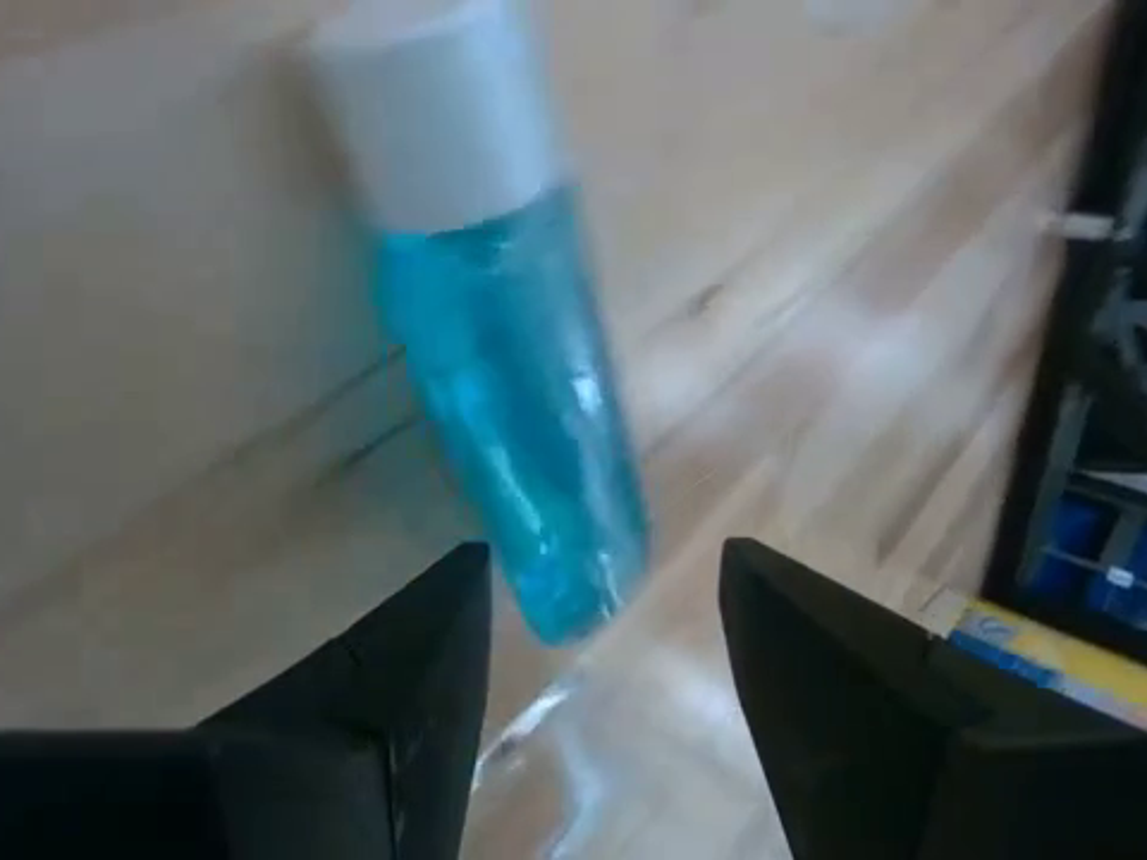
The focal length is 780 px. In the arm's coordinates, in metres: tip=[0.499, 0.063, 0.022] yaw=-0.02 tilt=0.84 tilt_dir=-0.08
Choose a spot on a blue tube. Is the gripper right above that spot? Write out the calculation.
Blue tube: at (500, 431)
Spot straight below the gripper: (579, 555)
Gap right in the image ≈ -0.009 m
Gap up in the image ≈ 0.021 m
Image right, in the arm's axes = (cos(yaw), sin(yaw)) = (cos(-0.02), sin(-0.02)) = (1.000, -0.020)
Image up, in the arm's axes = (-sin(yaw), cos(yaw)) = (0.020, 1.000)
Move = gap right × image right + gap up × image up = -0.009 × (1.000, -0.020) + 0.021 × (0.020, 1.000) = (-0.009, 0.021) m
Target = tip + move = (0.499, 0.063) + (-0.009, 0.021) = (0.490, 0.084) m
Length of the move = √((-0.009)² + 0.021²) = 0.023 m
Lined up (within 0.02 m)? 0.023 ≥ 0.02, so no
